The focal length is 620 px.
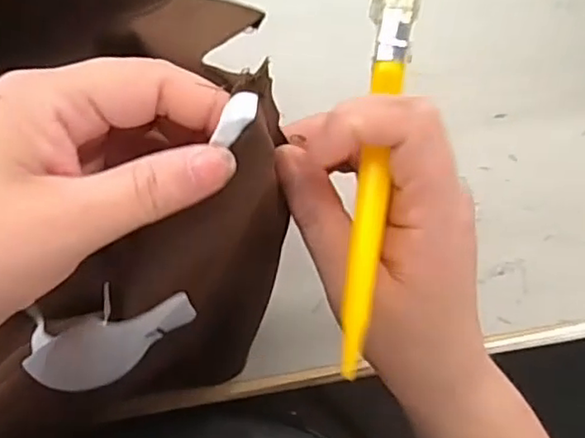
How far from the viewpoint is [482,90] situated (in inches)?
16.32

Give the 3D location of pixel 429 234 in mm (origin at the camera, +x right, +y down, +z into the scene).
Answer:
(47, 6, 224)

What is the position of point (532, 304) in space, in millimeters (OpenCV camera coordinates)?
(142, 53, 388)

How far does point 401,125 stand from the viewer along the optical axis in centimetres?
21.0

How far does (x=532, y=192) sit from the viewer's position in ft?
1.31

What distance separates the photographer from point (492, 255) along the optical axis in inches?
15.39

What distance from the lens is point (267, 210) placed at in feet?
0.77

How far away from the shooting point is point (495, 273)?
387 mm

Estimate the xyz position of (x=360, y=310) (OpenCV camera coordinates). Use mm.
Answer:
(23, 33, 221)

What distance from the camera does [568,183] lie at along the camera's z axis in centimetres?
40.2

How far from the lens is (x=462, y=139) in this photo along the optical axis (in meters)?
0.40

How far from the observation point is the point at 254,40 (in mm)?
257
